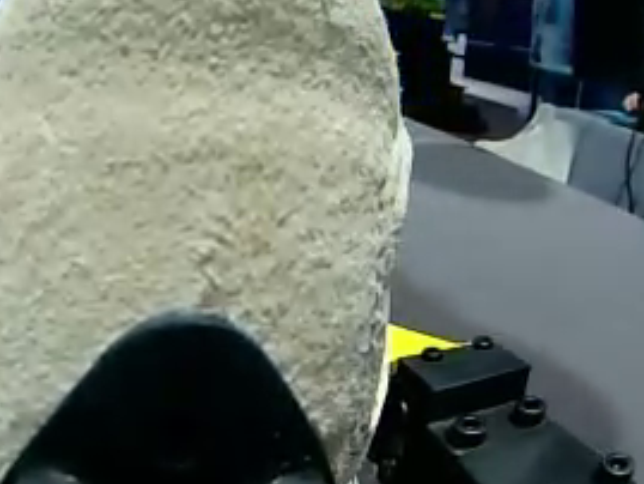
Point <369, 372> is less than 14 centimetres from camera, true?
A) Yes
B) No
A

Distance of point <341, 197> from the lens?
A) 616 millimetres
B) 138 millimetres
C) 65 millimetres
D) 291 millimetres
C

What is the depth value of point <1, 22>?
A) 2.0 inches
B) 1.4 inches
A

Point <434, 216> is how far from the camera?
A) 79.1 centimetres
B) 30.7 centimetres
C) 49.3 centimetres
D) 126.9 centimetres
B

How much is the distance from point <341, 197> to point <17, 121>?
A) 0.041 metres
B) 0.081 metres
A

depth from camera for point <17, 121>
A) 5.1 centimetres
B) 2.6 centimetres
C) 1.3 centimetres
A

